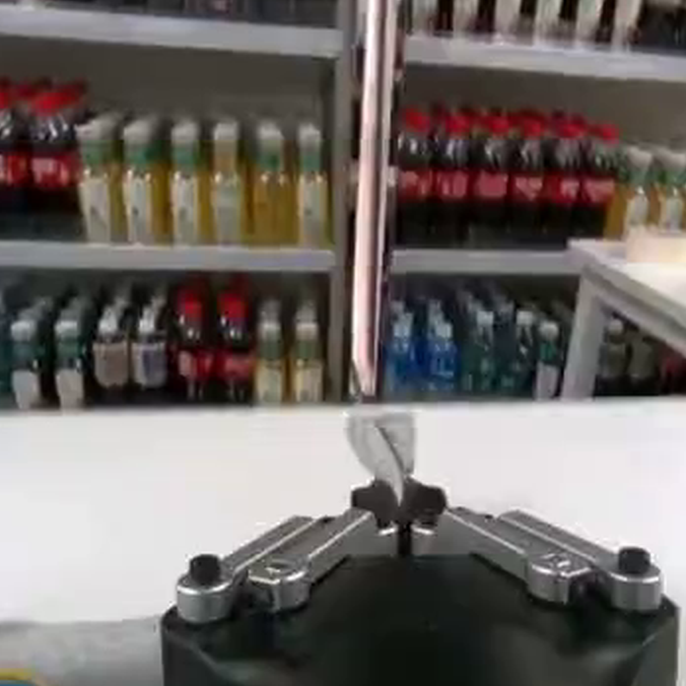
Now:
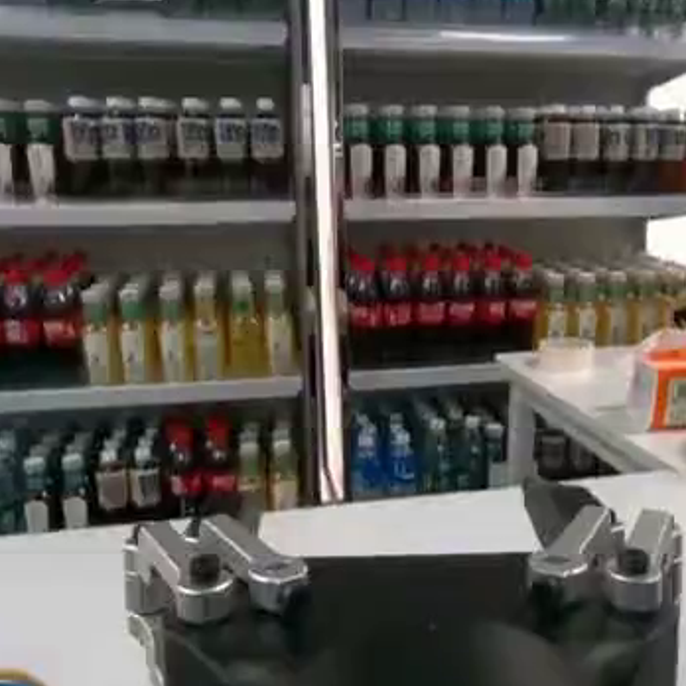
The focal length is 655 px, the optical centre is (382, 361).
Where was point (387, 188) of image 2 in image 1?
[454, 24]
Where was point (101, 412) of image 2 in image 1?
[100, 275]
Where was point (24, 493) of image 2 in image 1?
[12, 362]
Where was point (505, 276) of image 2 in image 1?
[583, 149]
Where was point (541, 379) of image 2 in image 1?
[635, 273]
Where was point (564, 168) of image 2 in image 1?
[671, 18]
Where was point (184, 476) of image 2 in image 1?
[194, 355]
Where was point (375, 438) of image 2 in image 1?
[412, 329]
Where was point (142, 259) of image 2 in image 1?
[151, 96]
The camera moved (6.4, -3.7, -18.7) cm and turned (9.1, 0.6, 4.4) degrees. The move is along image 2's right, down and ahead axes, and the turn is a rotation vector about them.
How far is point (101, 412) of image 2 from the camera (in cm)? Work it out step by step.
In image 1: (100, 275)
Lens distortion: small
Without the rotation = (100, 275) rotated by (-9.1, -0.6, -4.4) degrees = (92, 401)
Parallax in y = 401 - 412 = -11 px
Pixels from centre = 401 - 361 = 40 px
Depth = (focal length * move down - pixels from centre * move ahead) / parallax = (655 * (-3.7) - 40 * (-18.7)) / (-11) = (-2423.5 - (-748)) / (-11) = -1675.5 / (-11) = 152.3 cm
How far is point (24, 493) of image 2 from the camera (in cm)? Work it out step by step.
In image 1: (12, 362)
Lens distortion: small
Without the rotation = (12, 362) rotated by (-9.1, -0.6, -4.4) degrees = (2, 497)
Parallax in x = 2 - 24 = -22 px
Pixels from centre = 2 - 382 = -380 px
Depth = (focal length * move right - pixels from centre * move ahead) / parallax = (655 * 6.4 - (-380) * (-18.7)) / (-22) = (4192 - 7106) / (-22) = -2914 / (-22) = 132.5 cm
